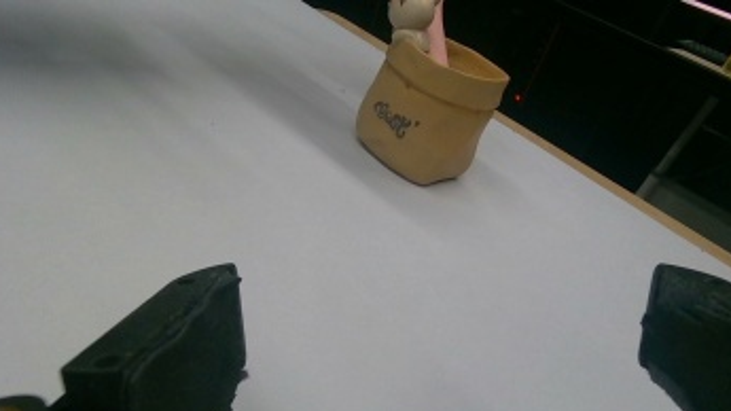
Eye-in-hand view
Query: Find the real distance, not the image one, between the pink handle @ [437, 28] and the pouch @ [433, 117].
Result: 6.0 centimeters.
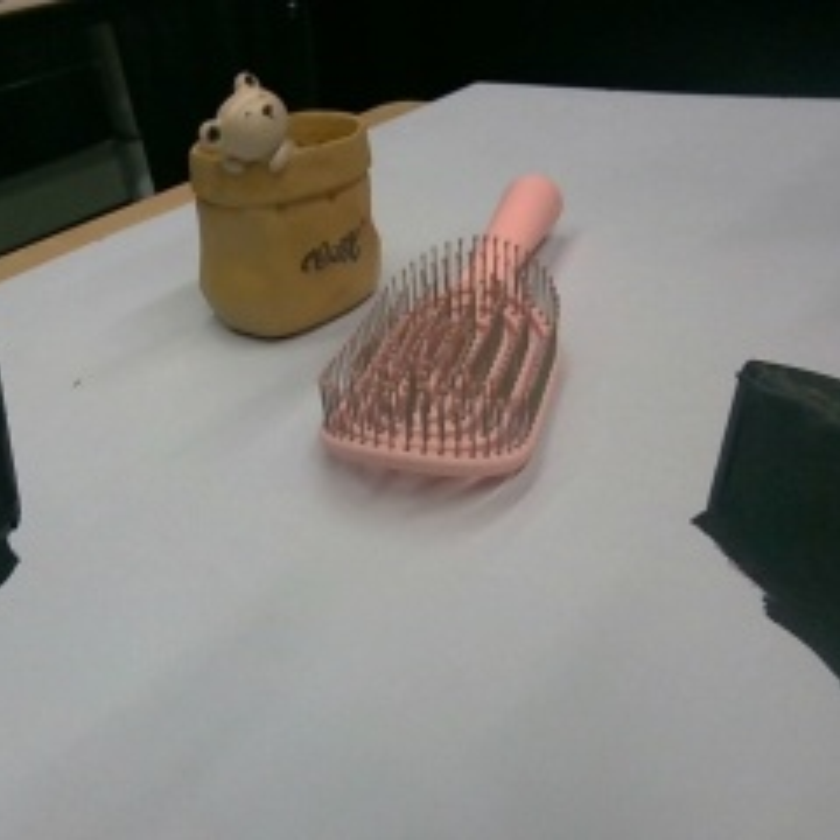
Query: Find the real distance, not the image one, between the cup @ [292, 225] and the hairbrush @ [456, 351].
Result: 9.2 centimeters.
